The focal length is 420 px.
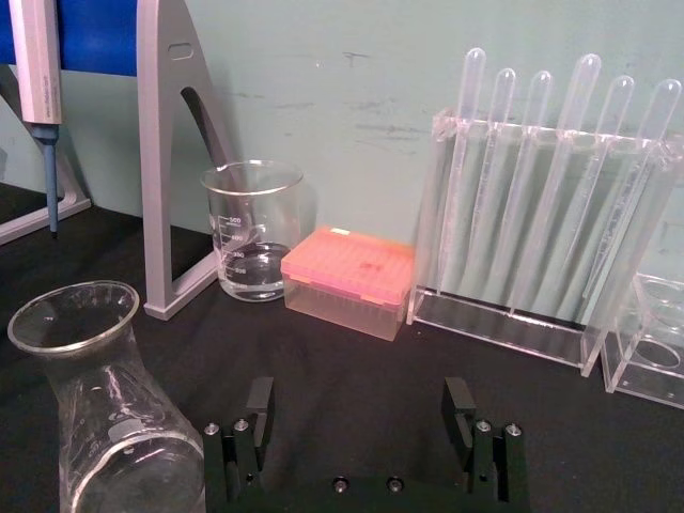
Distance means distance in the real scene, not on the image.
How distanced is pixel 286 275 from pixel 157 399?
20.4cm

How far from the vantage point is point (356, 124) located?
39.2 cm

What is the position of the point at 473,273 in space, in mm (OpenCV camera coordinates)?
(132, 16, 411)

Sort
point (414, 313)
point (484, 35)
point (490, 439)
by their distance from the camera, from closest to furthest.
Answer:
point (490, 439)
point (484, 35)
point (414, 313)

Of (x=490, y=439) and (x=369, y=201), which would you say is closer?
(x=490, y=439)

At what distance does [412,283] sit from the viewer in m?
0.369

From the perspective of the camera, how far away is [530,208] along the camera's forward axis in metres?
0.360

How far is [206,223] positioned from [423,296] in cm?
28.6

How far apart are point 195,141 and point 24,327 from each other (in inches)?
14.01

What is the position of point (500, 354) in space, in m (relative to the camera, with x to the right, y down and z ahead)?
(0.137, 0.083, 0.355)

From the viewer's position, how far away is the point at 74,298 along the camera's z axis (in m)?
0.173

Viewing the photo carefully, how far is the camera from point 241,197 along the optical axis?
0.352m

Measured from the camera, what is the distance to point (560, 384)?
327 mm

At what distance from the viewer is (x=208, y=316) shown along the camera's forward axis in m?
0.392

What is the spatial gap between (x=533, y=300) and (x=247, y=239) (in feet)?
0.900

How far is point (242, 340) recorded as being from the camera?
1.200 feet

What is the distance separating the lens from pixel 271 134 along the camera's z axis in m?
0.433

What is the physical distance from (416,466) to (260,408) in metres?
0.164

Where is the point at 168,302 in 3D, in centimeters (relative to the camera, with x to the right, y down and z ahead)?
(-15.7, 4.3, 38.6)

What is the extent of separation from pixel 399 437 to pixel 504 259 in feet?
0.644

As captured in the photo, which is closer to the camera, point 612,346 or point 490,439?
point 490,439

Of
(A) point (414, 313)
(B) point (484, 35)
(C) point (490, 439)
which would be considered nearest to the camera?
(C) point (490, 439)
